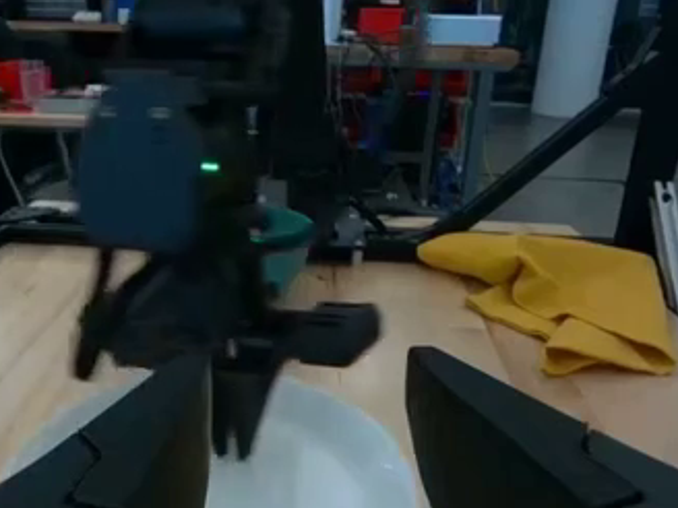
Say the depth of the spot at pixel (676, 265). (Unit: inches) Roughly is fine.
30 inches

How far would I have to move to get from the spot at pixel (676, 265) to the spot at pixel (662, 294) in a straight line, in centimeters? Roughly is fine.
3 centimeters

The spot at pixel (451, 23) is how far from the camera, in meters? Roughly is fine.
2.50 meters

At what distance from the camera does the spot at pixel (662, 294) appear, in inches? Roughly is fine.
29 inches

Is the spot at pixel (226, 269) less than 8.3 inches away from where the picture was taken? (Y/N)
N

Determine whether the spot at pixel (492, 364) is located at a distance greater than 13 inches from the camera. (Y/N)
Y

